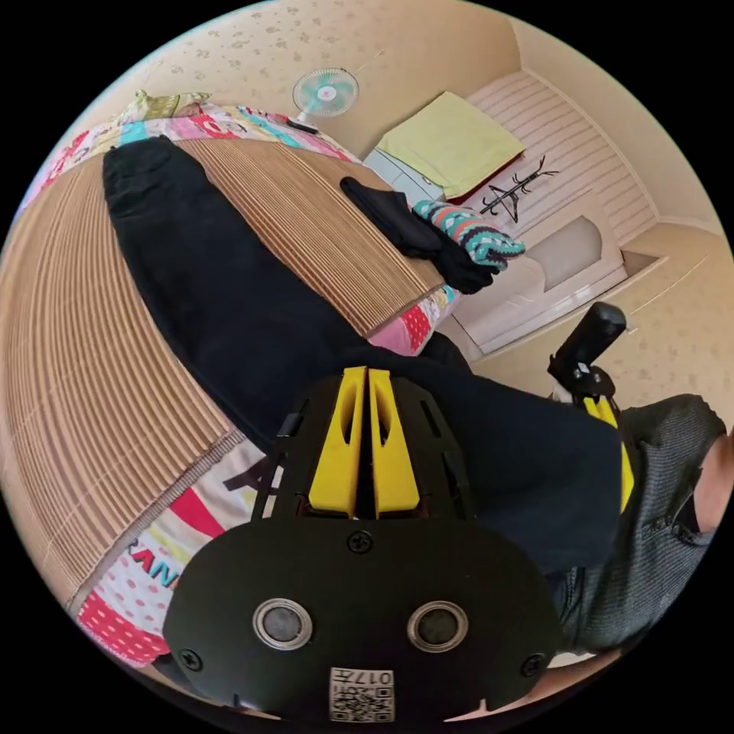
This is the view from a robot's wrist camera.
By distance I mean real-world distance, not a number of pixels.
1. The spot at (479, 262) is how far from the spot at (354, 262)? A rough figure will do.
Somewhere around 0.5 m.
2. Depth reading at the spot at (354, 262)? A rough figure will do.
The spot at (354, 262) sits about 0.4 m away.
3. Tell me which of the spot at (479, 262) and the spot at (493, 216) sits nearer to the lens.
The spot at (479, 262) is closer.
